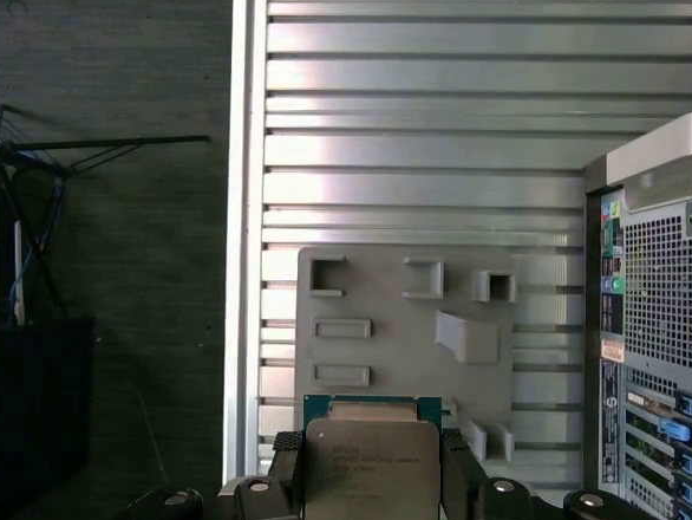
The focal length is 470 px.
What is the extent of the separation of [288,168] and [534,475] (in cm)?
40.3

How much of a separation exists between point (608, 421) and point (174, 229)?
1199mm

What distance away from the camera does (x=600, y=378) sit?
1.492 ft

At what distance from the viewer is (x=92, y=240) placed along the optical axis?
4.454 feet

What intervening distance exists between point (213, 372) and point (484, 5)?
1144mm

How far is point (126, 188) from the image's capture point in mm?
1365

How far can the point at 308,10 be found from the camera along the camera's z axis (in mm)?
496

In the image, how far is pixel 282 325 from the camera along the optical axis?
48.4 centimetres

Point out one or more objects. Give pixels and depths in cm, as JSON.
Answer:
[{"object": "slatted table", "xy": [439, 121], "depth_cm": 48.7}, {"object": "cpu", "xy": [372, 487], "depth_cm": 14.8}, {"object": "grey parts holder", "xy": [379, 298], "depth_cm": 47.4}]

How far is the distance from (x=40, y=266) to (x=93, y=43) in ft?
2.242

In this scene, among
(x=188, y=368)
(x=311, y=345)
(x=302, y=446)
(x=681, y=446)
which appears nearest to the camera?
(x=302, y=446)

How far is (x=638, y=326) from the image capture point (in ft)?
1.299

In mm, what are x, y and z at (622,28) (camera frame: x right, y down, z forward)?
(287, -239, 486)

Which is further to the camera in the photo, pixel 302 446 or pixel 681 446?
pixel 681 446

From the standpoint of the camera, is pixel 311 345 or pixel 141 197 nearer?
pixel 311 345

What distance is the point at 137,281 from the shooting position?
1346 mm

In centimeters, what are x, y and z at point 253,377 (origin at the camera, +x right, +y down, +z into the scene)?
(-9.6, 12.1, 48.1)

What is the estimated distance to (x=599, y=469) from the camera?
1.489ft
